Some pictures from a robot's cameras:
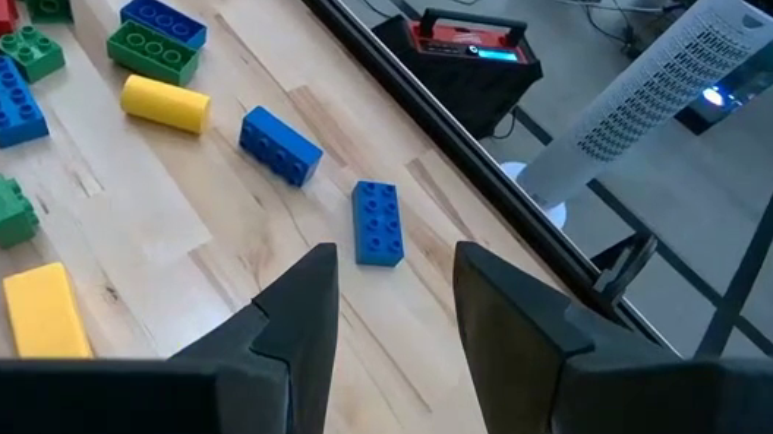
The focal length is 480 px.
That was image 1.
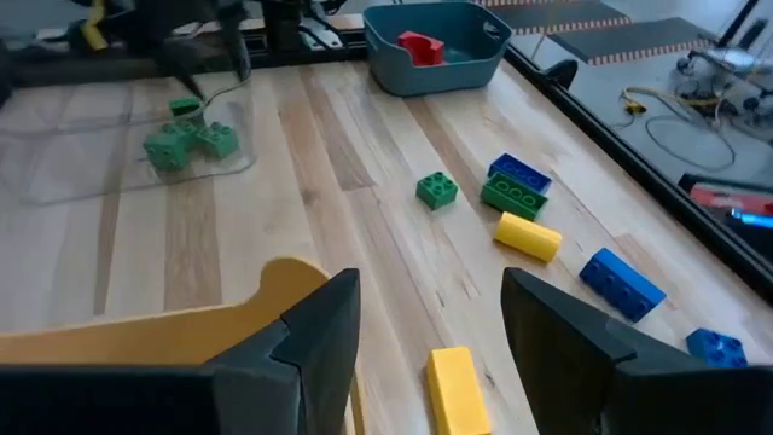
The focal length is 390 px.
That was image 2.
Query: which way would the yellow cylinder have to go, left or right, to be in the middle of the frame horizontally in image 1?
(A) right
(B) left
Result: A
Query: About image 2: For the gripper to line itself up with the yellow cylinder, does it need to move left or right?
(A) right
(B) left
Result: A
